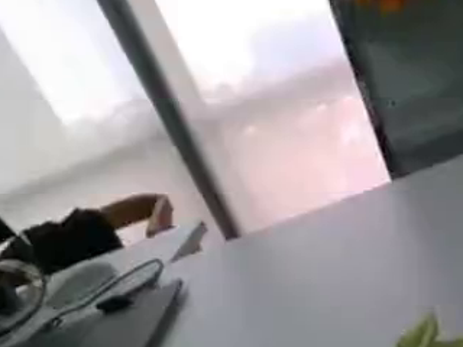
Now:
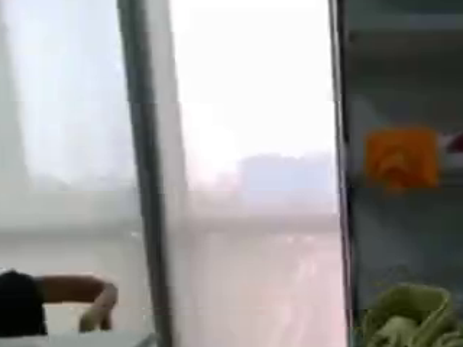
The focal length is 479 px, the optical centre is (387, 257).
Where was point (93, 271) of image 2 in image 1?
[144, 186]
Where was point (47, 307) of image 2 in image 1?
[118, 231]
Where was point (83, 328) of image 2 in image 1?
[149, 234]
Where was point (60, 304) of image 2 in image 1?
[127, 226]
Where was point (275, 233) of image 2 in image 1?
[293, 98]
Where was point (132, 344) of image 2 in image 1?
[186, 236]
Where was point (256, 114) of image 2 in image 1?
out of view
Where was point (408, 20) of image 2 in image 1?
out of view
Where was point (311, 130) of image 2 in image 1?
out of view
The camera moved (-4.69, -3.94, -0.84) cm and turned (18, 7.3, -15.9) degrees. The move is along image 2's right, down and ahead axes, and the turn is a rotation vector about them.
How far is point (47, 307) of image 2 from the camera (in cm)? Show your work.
Same point in image 1: (118, 231)
Lens distortion: too large to triangulate
Depth by eye ≈ 162.6 cm
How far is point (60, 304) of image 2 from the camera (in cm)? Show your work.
Same point in image 1: (127, 226)
Lens distortion: too large to triangulate
Depth by eye ≈ 163.3 cm
